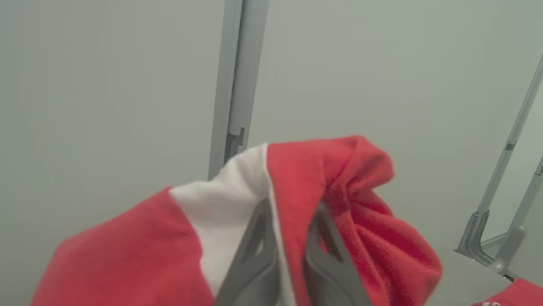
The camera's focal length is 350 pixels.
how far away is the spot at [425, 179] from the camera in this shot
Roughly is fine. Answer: Approx. 38 inches.
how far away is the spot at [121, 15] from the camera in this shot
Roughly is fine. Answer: Approx. 19 inches.
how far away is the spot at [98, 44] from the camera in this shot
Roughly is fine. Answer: Approx. 19 inches.
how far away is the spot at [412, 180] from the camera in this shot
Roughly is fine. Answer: Approx. 37 inches.
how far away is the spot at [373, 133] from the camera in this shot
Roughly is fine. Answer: Approx. 31 inches.
